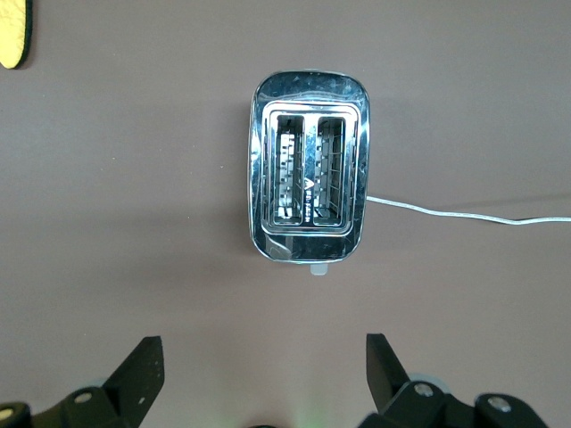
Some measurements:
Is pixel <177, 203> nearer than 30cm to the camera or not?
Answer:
no
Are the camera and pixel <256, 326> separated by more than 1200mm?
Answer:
no
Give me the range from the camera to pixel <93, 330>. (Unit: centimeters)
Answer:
65.7cm
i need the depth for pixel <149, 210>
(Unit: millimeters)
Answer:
624mm
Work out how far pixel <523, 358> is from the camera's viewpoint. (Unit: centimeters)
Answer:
69.3cm
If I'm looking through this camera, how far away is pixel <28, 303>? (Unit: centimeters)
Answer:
64.3cm
